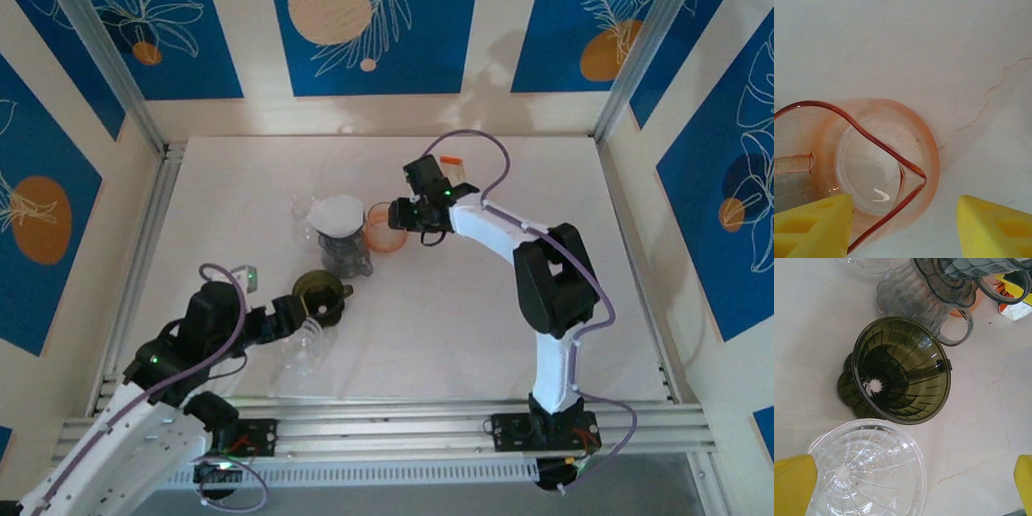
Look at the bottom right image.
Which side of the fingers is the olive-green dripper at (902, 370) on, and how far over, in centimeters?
Probably 1.5 cm to the left.
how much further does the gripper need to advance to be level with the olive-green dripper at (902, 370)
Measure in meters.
0.170 m forward.
